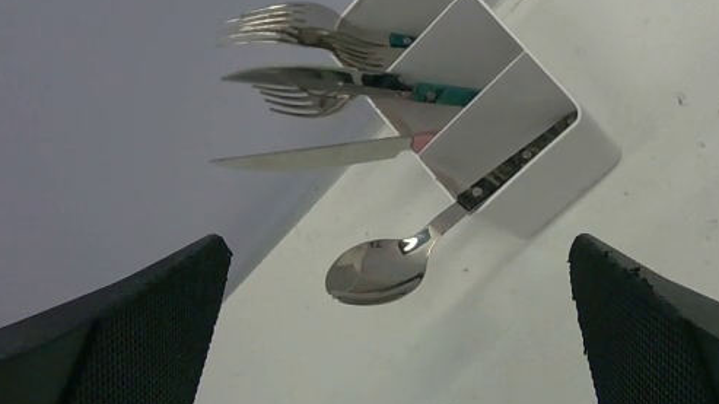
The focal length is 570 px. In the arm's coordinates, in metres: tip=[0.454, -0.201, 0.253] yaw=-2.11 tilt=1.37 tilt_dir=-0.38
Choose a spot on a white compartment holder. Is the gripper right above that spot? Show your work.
White compartment holder: pixel (528, 127)
Spot straight below the gripper: (665, 379)
Gap right in the picture ≈ -0.047 m
Gap up in the picture ≈ 0.162 m
Picture right, in the arm's axes = (cos(yaw), sin(yaw)) = (cos(-2.11), sin(-2.11)) = (-0.513, -0.858)
Picture up, in the arm's axes = (-sin(yaw), cos(yaw)) = (0.858, -0.513)
Move = gap right × picture right + gap up × picture up = -0.047 × (-0.513, -0.858) + 0.162 × (0.858, -0.513) = (0.163, -0.043) m
Goal = tip + move = (0.454, -0.201) + (0.163, -0.043) = (0.617, -0.244) m
Distance to move = √(0.163² + (-0.043)²) = 0.169 m
Lined up (within 0.02 m)? 0.169 ≥ 0.02, so no
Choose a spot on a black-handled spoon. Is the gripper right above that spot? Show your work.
Black-handled spoon: pixel (379, 267)
Spot straight below the gripper: (665, 379)
Gap right in the picture ≈ -0.101 m
Gap up in the picture ≈ 0.052 m
Picture right, in the arm's axes = (cos(yaw), sin(yaw)) = (cos(-2.11), sin(-2.11)) = (-0.513, -0.858)
Picture up, in the arm's axes = (-sin(yaw), cos(yaw)) = (0.858, -0.513)
Move = gap right × picture right + gap up × picture up = -0.101 × (-0.513, -0.858) + 0.052 × (0.858, -0.513) = (0.096, 0.060) m
Goal = tip + move = (0.454, -0.201) + (0.096, 0.060) = (0.550, -0.141) m
Distance to move = √(0.096² + 0.060²) = 0.113 m
Lined up (within 0.02 m)? 0.113 ≥ 0.02, so no
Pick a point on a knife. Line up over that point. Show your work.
Knife: pixel (312, 156)
Spot straight below the gripper: (665, 379)
Gap right in the picture ≈ -0.132 m
Gap up in the picture ≈ 0.118 m
Picture right, in the arm's axes = (cos(yaw), sin(yaw)) = (cos(-2.11), sin(-2.11)) = (-0.513, -0.858)
Picture up, in the arm's axes = (-sin(yaw), cos(yaw)) = (0.858, -0.513)
Move = gap right × picture right + gap up × picture up = -0.132 × (-0.513, -0.858) + 0.118 × (0.858, -0.513) = (0.169, 0.053) m
Goal = tip + move = (0.454, -0.201) + (0.169, 0.053) = (0.623, -0.148) m
Distance to move = √(0.169² + 0.053²) = 0.177 m
Lined up before moving (within 0.02 m)? 0.177 ≥ 0.02, so no
